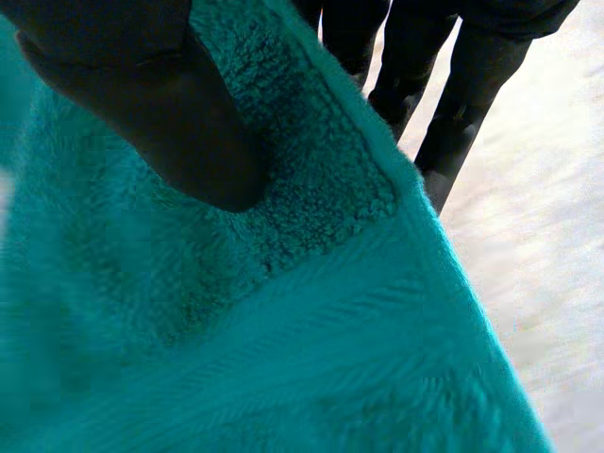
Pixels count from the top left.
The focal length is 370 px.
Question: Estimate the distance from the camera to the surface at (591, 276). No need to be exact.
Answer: 41 centimetres.

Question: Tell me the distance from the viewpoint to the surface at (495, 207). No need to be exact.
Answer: 42 centimetres.

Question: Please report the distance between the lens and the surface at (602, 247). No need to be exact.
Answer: 41 centimetres.

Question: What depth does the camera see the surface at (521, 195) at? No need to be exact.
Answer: 42 centimetres.

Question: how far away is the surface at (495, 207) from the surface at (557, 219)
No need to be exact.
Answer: 7 centimetres.

